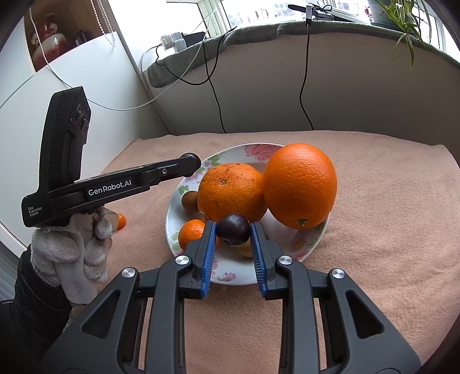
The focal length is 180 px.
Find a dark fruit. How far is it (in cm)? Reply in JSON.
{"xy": [233, 227], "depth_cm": 11.4}
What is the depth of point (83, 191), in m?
0.09
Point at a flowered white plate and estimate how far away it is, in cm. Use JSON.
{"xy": [233, 269], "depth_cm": 13.9}
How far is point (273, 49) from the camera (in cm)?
29.1
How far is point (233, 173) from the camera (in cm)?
16.1
